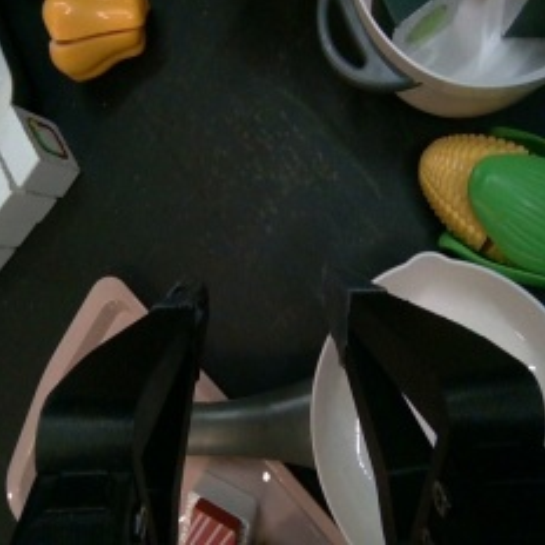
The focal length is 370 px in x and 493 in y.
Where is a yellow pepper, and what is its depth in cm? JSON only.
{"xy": [92, 19], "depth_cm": 22.8}
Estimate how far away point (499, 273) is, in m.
0.160
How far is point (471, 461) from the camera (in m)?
0.070
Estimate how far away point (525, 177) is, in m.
0.147
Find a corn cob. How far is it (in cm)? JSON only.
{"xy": [482, 179], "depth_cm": 15.2}
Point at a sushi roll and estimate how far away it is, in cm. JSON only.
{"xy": [43, 149], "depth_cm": 24.5}
